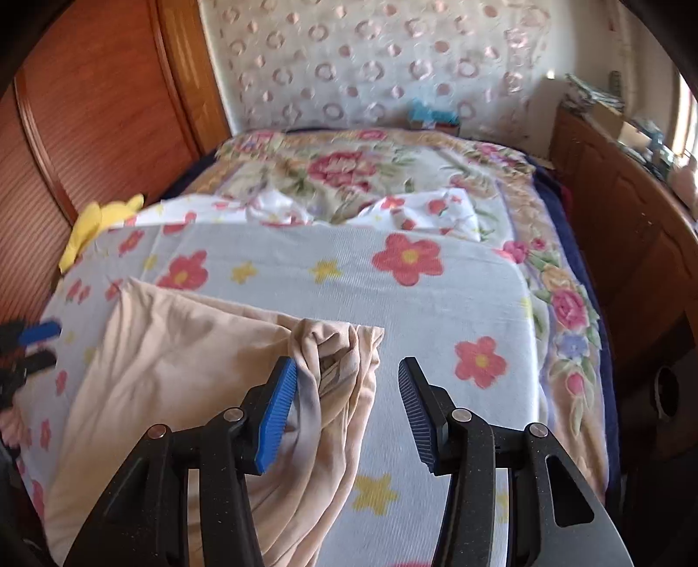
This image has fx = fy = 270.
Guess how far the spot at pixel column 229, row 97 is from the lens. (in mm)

1506 mm

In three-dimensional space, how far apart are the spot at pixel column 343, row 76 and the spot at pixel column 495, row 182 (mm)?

1256 mm

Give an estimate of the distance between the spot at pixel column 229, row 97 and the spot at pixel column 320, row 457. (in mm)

2300 mm

